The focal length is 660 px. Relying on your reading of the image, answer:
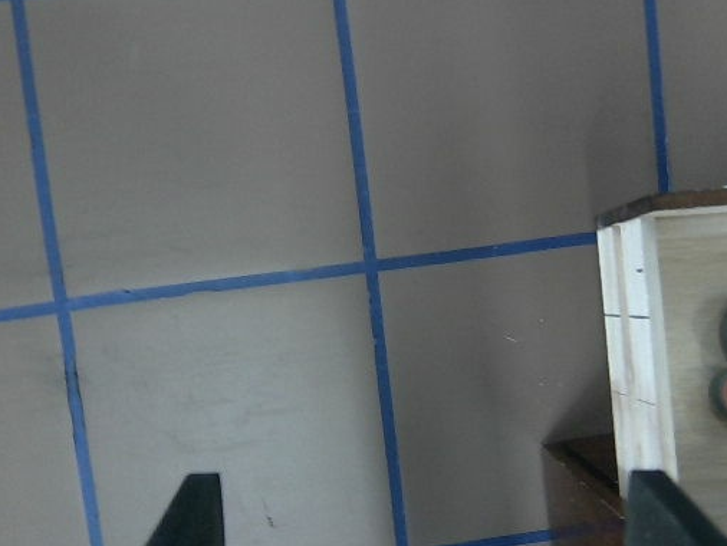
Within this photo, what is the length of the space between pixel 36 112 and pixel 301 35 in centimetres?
21.5

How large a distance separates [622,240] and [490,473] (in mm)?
215

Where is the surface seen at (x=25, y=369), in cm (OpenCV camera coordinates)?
(-26.3, 7.6, 51.8)

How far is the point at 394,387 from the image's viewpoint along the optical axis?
52.5cm

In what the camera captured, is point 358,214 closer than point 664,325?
No

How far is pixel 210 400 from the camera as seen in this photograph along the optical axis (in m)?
0.52

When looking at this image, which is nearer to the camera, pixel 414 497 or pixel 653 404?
pixel 653 404

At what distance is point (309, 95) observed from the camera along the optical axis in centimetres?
53.0

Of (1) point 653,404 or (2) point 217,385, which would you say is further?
(2) point 217,385

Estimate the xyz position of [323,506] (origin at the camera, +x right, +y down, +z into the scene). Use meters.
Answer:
(-0.031, 0.185, 0.522)

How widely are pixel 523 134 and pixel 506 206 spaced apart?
5.9 centimetres

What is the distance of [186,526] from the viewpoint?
0.12 metres

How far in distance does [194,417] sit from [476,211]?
0.904ft

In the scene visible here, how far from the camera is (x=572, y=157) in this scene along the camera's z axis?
532mm

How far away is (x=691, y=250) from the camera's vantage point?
1.356 feet

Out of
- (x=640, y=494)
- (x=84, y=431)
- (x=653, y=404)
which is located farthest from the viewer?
(x=84, y=431)

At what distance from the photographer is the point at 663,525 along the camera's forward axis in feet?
0.41

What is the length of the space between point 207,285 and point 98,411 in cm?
13.0

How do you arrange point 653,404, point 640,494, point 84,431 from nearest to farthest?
point 640,494, point 653,404, point 84,431

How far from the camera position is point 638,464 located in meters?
0.43

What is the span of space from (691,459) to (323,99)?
1.205 ft

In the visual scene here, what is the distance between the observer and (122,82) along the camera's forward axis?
1.735ft

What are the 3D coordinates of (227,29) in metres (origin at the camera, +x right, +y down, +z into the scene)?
(-0.107, -0.192, 0.531)
